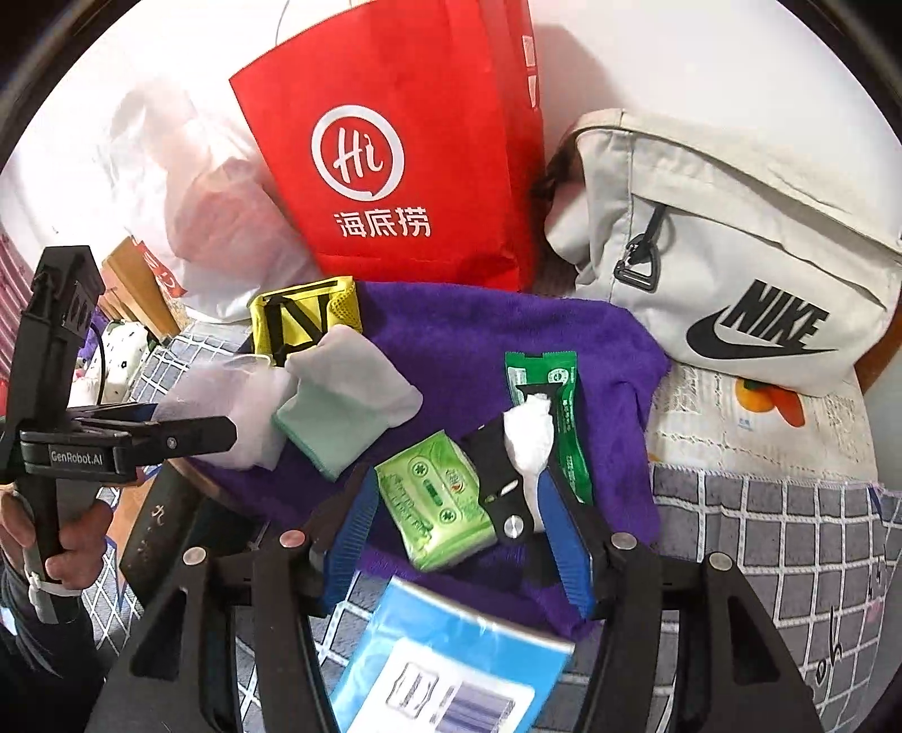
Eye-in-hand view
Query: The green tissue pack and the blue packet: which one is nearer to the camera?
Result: blue packet
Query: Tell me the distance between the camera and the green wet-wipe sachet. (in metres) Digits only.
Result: 0.215
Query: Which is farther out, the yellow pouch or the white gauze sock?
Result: yellow pouch
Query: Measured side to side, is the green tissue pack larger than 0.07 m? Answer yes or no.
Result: No
